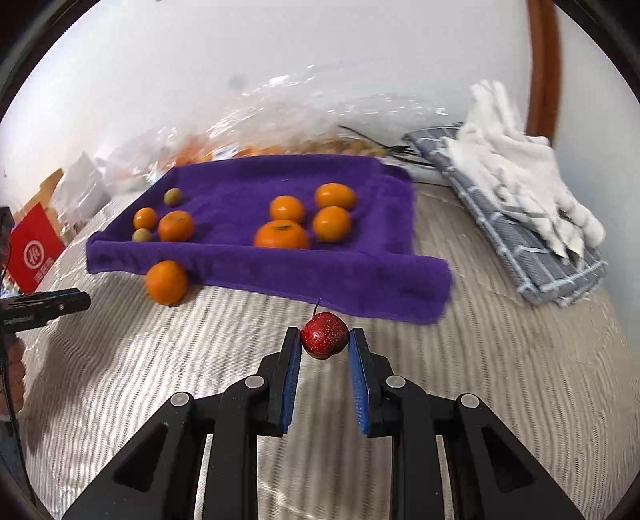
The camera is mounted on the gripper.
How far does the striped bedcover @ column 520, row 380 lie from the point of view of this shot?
It's roughly 12.0 centimeters from the lens.
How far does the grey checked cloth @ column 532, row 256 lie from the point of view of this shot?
It's roughly 16.5 centimeters from the lens.
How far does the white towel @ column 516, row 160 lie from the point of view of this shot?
It's roughly 18.7 centimeters from the lens.
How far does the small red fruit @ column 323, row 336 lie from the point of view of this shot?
It's roughly 10.9 centimeters from the lens.
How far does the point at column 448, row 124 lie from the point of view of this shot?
It's roughly 32.0 centimeters from the lens.
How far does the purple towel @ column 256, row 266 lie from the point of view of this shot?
It's roughly 17.4 centimeters from the lens.
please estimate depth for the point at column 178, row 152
36.4 centimeters from the camera.
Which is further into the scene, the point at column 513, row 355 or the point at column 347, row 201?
The point at column 347, row 201, I'd say.
